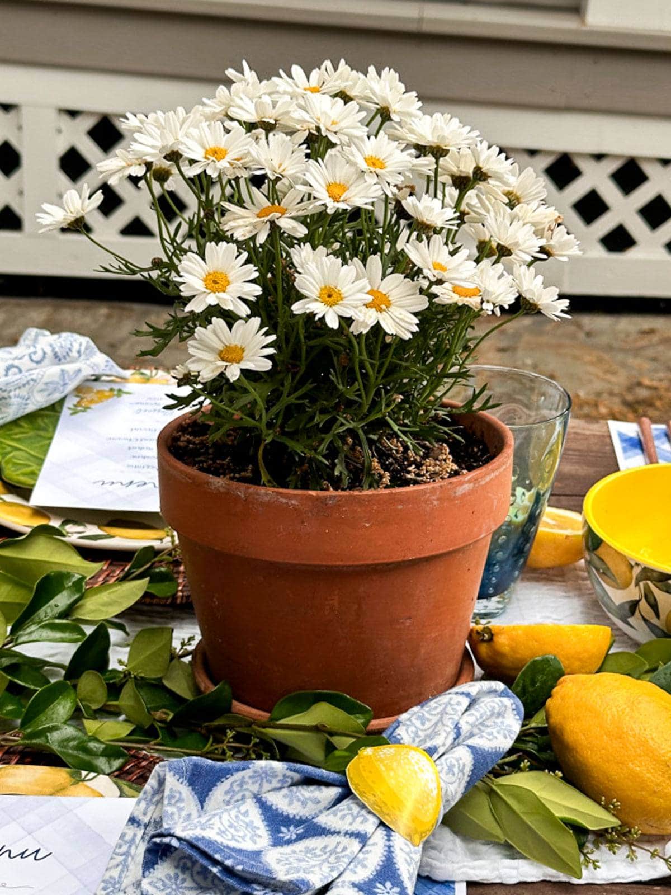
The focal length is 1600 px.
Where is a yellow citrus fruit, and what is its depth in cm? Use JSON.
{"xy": [536, 643], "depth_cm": 76.1}
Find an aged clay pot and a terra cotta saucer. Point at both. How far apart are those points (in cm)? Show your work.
Aged clay pot: pixel (335, 577), depth: about 71.5 cm
Terra cotta saucer: pixel (264, 716), depth: about 74.1 cm
Difference in the image plane: about 7.4 cm
Depth difference = 74.1 - 71.5 = 2.6 cm
Total distance = sqrt(difference in the image plane^2 + depth difference^2) = sqrt(7.4^2 + 2.6^2) = 7.8 cm
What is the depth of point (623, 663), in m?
0.772
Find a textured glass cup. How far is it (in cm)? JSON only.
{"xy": [529, 469], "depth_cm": 84.6}
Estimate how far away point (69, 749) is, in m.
0.712
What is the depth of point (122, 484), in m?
0.956
